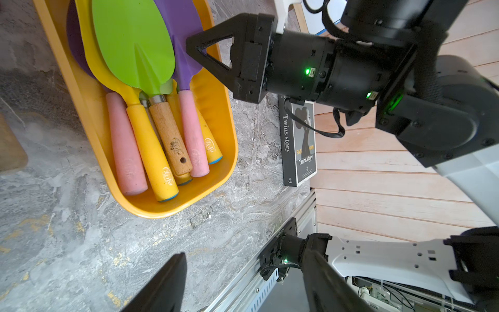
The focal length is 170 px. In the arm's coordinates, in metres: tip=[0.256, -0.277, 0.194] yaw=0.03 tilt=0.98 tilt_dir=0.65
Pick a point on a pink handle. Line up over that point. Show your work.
Pink handle: pixel (193, 134)
Spot straight below the gripper: (152, 219)
Gap right in the picture ≈ 0.054 m
Gap up in the picture ≈ 0.084 m
Picture right, in the arm's axes = (cos(yaw), sin(yaw)) = (cos(0.03), sin(0.03)) = (1.000, 0.030)
Picture up, in the arm's axes = (-sin(yaw), cos(yaw)) = (-0.030, 1.000)
Move = gap right · picture right + gap up · picture up = 0.054 · (1.000, 0.030) + 0.084 · (-0.030, 1.000) = (0.051, 0.086) m
New position = tip + move = (0.256, -0.277) + (0.051, 0.086) = (0.307, -0.191) m
Length of the move = √(0.051² + 0.086²) = 0.100 m
Lined up to begin with (within 0.02 m)? 0.100 ≥ 0.02, so no
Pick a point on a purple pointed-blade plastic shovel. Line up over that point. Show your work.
Purple pointed-blade plastic shovel: pixel (179, 12)
Spot straight below the gripper: (152, 219)
Gap right in the picture ≈ 0.019 m
Gap up in the picture ≈ 0.200 m
Picture right, in the arm's axes = (cos(yaw), sin(yaw)) = (cos(0.03), sin(0.03)) = (1.000, 0.030)
Picture up, in the arm's axes = (-sin(yaw), cos(yaw)) = (-0.030, 1.000)
Move = gap right · picture right + gap up · picture up = 0.019 · (1.000, 0.030) + 0.200 · (-0.030, 1.000) = (0.013, 0.201) m
New position = tip + move = (0.256, -0.277) + (0.013, 0.201) = (0.269, -0.076) m
Length of the move = √(0.013² + 0.201²) = 0.201 m
Lined up to begin with (within 0.02 m)? 0.201 ≥ 0.02, so no
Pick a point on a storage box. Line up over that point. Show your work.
Storage box: pixel (87, 93)
Spot straight below the gripper: (152, 219)
Gap right in the picture ≈ -0.042 m
Gap up in the picture ≈ 0.116 m
Picture right, in the arm's axes = (cos(yaw), sin(yaw)) = (cos(0.03), sin(0.03)) = (1.000, 0.030)
Picture up, in the arm's axes = (-sin(yaw), cos(yaw)) = (-0.030, 1.000)
Move = gap right · picture right + gap up · picture up = -0.042 · (1.000, 0.030) + 0.116 · (-0.030, 1.000) = (-0.045, 0.115) m
New position = tip + move = (0.256, -0.277) + (-0.045, 0.115) = (0.211, -0.162) m
Length of the move = √((-0.045)² + 0.115²) = 0.123 m
Lined up to begin with (within 0.02 m)? 0.123 ≥ 0.02, so no
